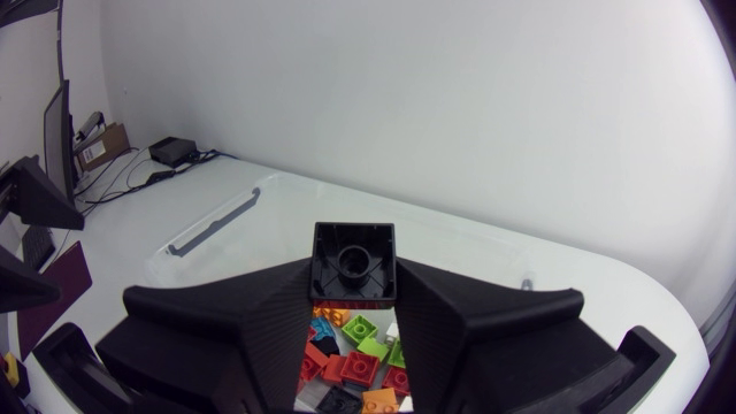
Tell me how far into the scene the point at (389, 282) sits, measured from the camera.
9.3 cm
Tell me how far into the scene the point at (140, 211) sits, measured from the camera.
51.9 cm
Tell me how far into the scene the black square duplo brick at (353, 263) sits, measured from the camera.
10.1 cm
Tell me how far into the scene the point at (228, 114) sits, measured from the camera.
69.7 cm
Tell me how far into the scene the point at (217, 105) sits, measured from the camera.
70.1 cm
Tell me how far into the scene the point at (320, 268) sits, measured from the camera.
9.9 cm
